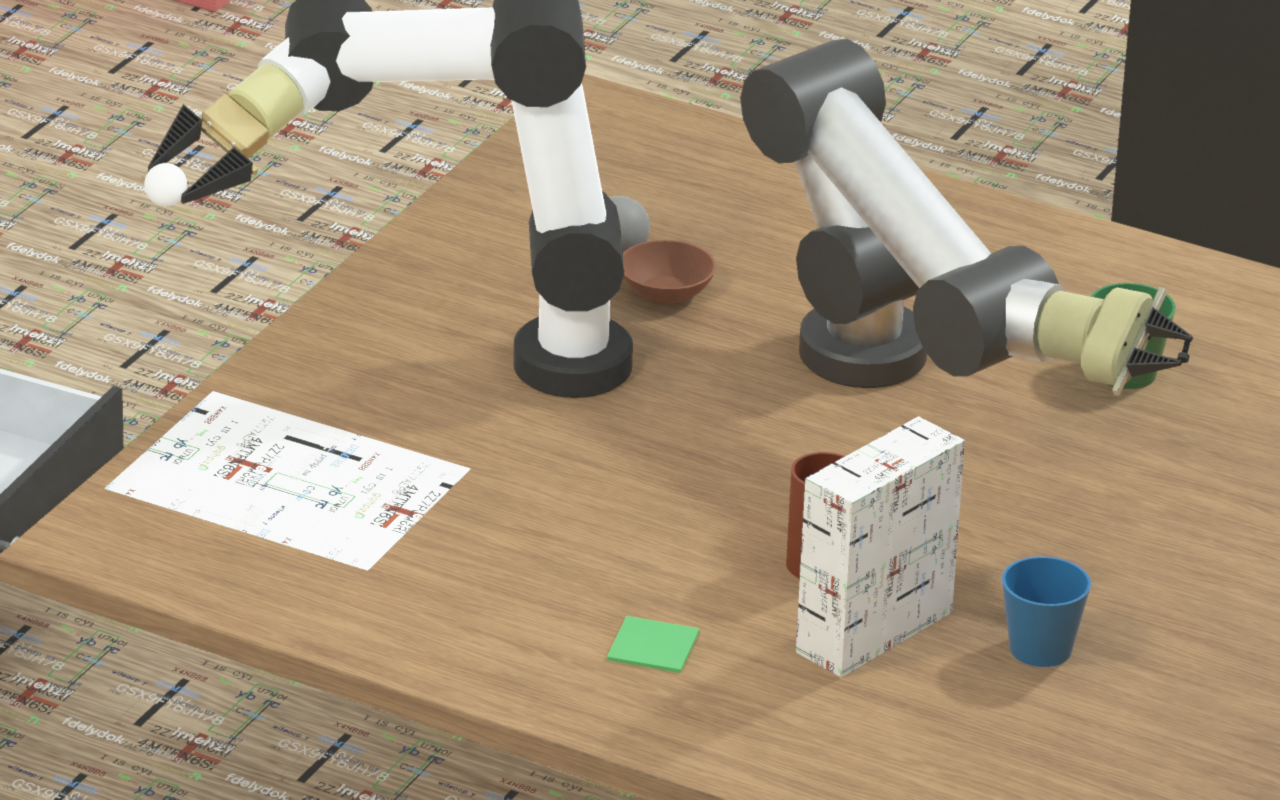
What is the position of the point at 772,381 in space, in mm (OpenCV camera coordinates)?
(136, -19, 5567)

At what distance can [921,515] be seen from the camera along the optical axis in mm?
5107

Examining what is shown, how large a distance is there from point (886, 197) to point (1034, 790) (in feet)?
2.332

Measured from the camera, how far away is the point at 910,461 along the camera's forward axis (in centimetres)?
507.5

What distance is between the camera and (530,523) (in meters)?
5.326

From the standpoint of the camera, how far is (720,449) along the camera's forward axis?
545.3 centimetres

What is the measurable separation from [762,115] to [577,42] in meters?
0.280

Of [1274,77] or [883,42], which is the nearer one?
[1274,77]

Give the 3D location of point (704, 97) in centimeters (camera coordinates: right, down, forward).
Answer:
(8.8, -41.0, 735.9)

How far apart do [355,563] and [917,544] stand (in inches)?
21.83

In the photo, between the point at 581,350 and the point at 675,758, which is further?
the point at 581,350

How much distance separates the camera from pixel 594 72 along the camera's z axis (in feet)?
24.312

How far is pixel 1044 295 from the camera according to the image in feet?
17.270

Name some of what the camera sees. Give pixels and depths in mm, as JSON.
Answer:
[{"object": "bowl", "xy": [668, 270], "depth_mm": 5736}]

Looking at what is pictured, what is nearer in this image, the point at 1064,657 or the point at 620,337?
the point at 1064,657

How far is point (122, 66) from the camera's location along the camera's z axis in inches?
290.65

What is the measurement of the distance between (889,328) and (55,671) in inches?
45.58

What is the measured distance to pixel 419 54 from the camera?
17.807ft
